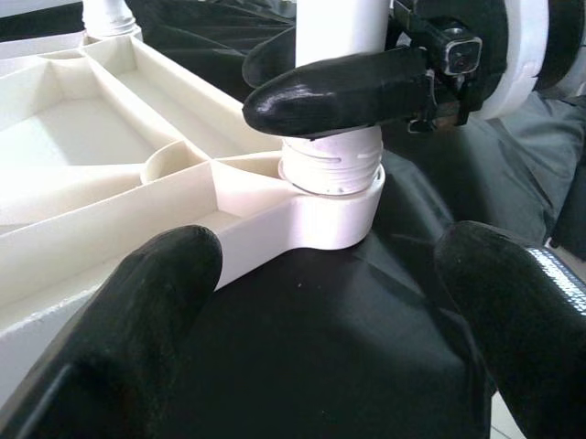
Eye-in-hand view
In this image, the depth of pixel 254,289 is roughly 179 mm.
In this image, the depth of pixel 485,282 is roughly 79 mm.
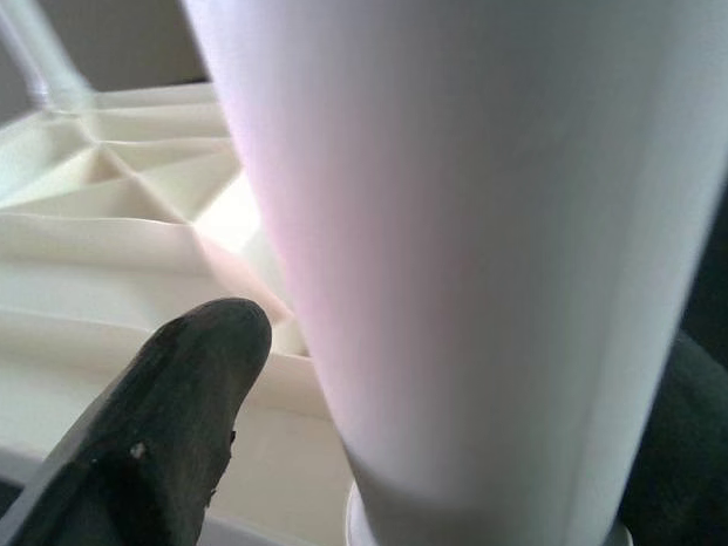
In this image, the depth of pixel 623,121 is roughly 42 mm.
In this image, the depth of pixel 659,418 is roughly 61 mm.
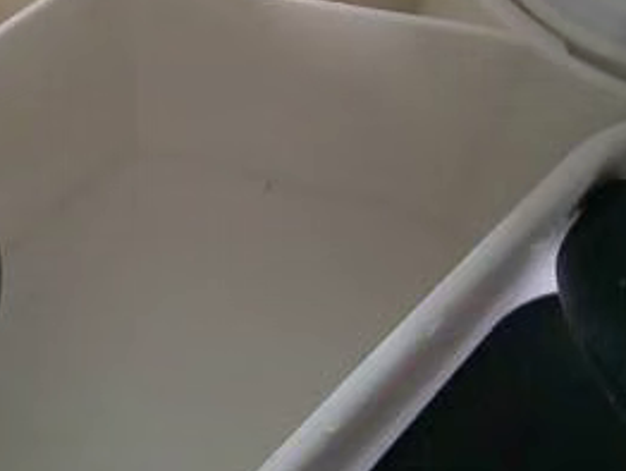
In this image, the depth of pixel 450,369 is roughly 98 mm.
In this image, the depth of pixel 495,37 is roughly 102 mm.
